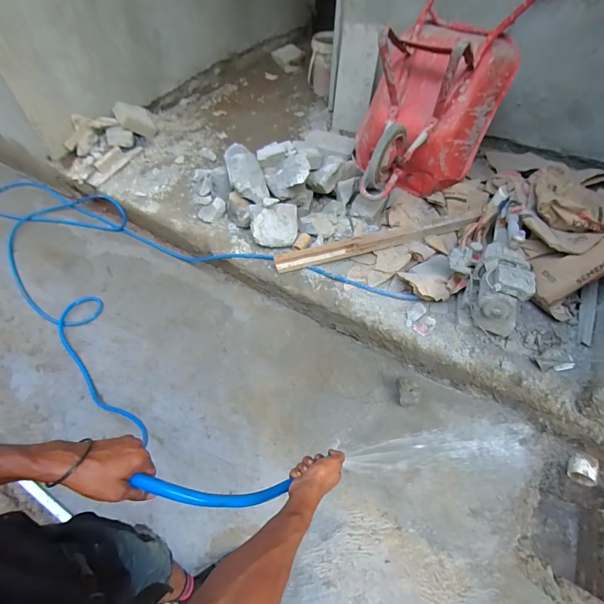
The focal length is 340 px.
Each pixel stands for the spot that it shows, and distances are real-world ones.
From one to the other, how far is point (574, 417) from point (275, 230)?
141.3 cm

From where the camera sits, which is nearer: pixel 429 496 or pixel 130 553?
pixel 130 553

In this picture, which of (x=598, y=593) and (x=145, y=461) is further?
(x=598, y=593)

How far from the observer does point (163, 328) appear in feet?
5.310

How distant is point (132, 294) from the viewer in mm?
1722

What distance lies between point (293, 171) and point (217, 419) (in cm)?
113.0

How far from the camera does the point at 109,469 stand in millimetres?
402

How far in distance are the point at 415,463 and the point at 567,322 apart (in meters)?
1.018

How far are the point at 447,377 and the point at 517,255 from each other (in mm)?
550

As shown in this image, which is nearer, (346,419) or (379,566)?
(379,566)

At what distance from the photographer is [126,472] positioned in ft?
1.350

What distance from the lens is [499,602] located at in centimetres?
101.5

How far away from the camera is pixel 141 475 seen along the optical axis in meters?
0.433

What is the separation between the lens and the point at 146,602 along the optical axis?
1.378 ft

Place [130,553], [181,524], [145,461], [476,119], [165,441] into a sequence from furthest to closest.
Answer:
[476,119] → [165,441] → [181,524] → [130,553] → [145,461]

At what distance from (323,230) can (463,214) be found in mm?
682

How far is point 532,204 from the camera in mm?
1511

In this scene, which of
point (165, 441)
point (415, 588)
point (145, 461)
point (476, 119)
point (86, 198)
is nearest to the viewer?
point (145, 461)

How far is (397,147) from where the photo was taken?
155.8 centimetres

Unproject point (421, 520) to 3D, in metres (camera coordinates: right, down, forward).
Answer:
(0.412, 0.751, 1.155)

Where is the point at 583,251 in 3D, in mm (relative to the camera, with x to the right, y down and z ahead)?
(1077, -192, 1285)

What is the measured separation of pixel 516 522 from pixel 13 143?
3.114 m

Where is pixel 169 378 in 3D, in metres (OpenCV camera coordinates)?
(-0.579, 0.335, 1.466)
